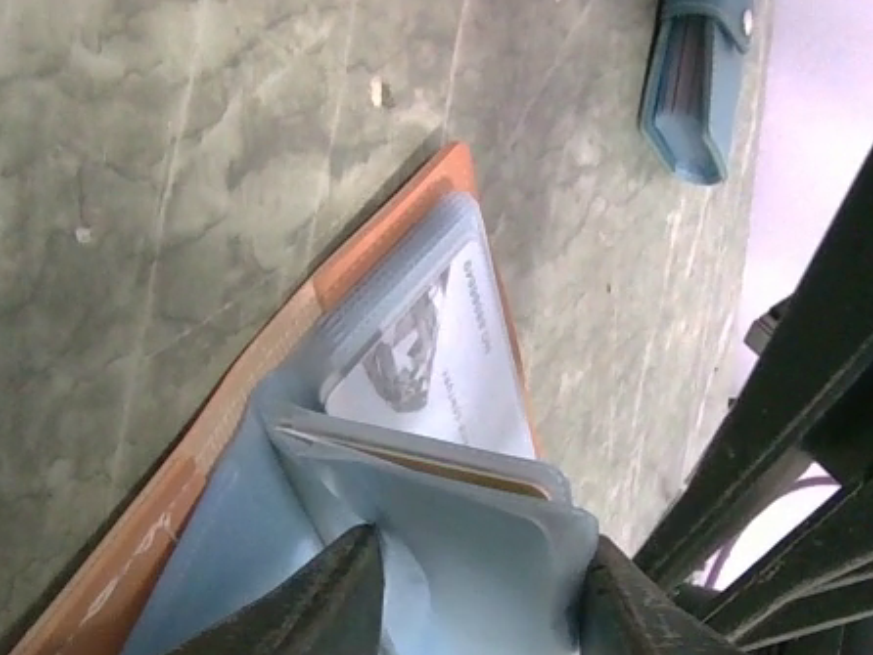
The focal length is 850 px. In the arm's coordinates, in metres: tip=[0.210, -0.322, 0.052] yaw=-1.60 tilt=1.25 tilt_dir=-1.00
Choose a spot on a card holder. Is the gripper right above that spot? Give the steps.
Card holder: pixel (703, 30)
Going straight down, the gripper lands at: (305, 513)
Gap right in the image ≈ 0.231 m
Gap up in the image ≈ 0.114 m
Image right, in the arm's axes = (cos(yaw), sin(yaw)) = (cos(-1.60), sin(-1.60)) = (-0.029, -1.000)
Image up, in the arm's axes = (-sin(yaw), cos(yaw)) = (1.000, -0.029)
Move = gap right × image right + gap up × image up = 0.231 × (-0.029, -1.000) + 0.114 × (1.000, -0.029) = (0.107, -0.234) m
New position = tip + move = (0.210, -0.322) + (0.107, -0.234) = (0.317, -0.556) m
Distance to move = √(0.107² + (-0.234)²) = 0.257 m
Lined up (within 0.02 m)? 0.257 ≥ 0.02, so no
